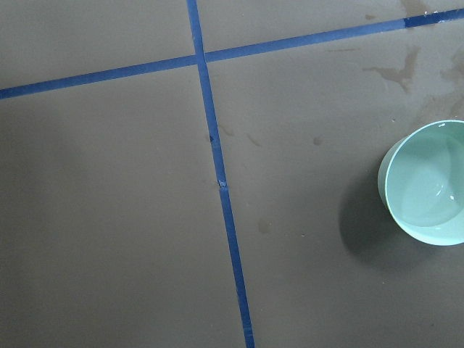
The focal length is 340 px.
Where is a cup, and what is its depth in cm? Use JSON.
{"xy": [421, 172], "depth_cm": 35.5}
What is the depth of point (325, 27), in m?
0.345
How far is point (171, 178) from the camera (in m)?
0.362
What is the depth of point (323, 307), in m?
0.375
